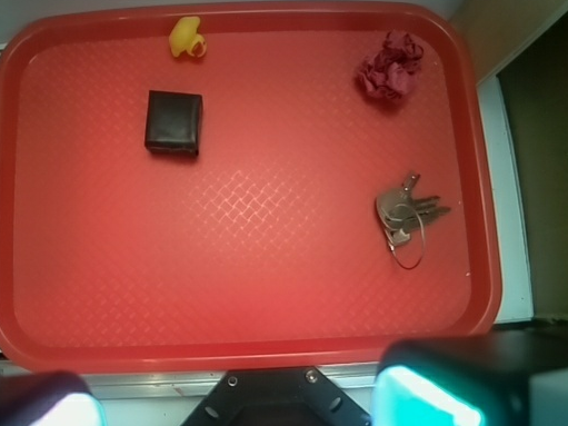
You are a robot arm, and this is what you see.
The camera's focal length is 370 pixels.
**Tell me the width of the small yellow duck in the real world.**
2.7 cm

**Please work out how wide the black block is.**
4.1 cm

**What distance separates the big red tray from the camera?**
29.5 cm

